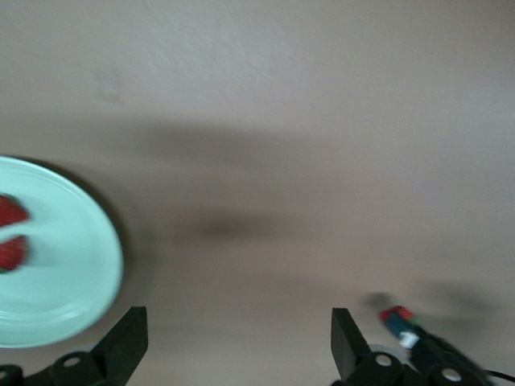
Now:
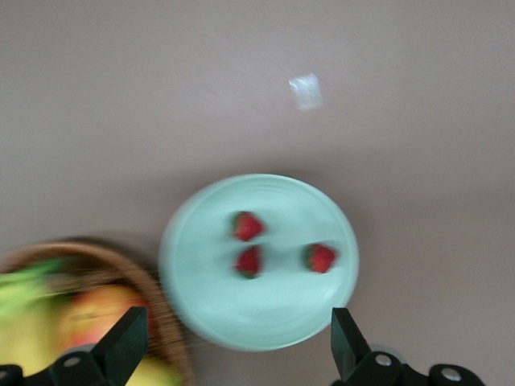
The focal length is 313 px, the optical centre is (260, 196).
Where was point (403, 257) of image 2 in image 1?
[182, 280]
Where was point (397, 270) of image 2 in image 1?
[175, 290]
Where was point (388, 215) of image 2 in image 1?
[174, 237]
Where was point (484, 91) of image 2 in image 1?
[290, 144]
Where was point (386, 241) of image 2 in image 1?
[168, 261]
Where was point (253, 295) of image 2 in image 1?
[4, 285]
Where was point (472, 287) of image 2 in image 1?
[244, 319]
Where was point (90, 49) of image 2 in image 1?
out of view
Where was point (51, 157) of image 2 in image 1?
out of view
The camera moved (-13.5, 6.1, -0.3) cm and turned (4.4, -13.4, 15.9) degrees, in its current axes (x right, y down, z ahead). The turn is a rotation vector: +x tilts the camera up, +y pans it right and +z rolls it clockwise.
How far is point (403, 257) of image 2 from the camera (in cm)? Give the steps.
In image 1: (182, 280)
Lens distortion: small
With the camera's turn undone = (182, 280) rotated by (-4.4, 13.4, -15.9) degrees = (284, 312)
Parallax in x = 284 - 403 = -119 px
Pixels from centre = 284 - 260 = 24 px
Depth = (focal length * move right - pixels from centre * move ahead) / parallax = (313 * (-13.5) - 24 * (-0.3)) / (-119) = (-4225.5 - (-7.2)) / (-119) = -4218.3 / (-119) = 35.4 cm
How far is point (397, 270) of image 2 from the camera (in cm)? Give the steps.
In image 1: (175, 290)
Lens distortion: small
With the camera's turn undone = (175, 290) rotated by (-4.4, 13.4, -15.9) degrees = (280, 324)
Parallax in x = 280 - 397 = -117 px
Pixels from centre = 280 - 260 = 20 px
Depth = (focal length * move right - pixels from centre * move ahead) / parallax = (313 * (-13.5) - 20 * (-0.3)) / (-117) = (-4225.5 - (-6)) / (-117) = -4219.5 / (-117) = 36.1 cm
